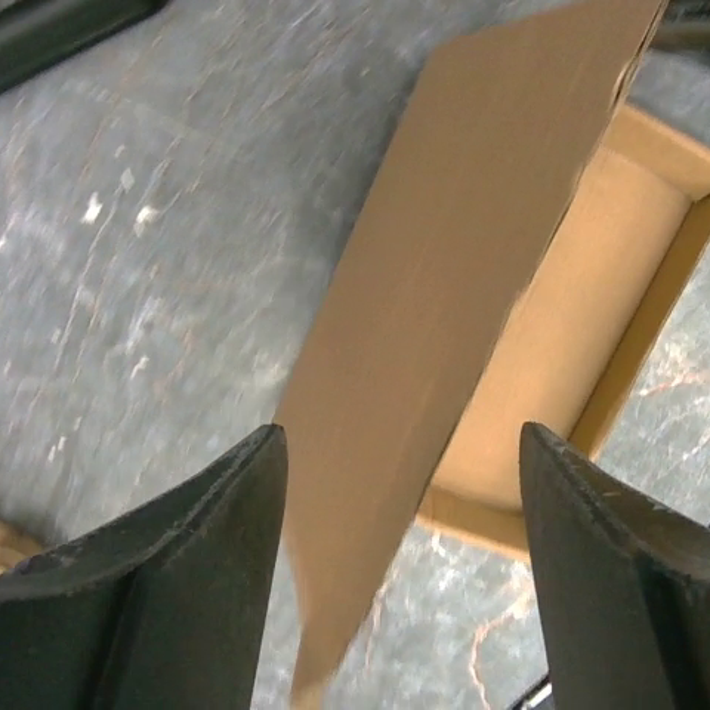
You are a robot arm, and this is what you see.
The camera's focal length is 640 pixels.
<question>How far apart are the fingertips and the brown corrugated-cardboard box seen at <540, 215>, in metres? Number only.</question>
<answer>0.059</answer>
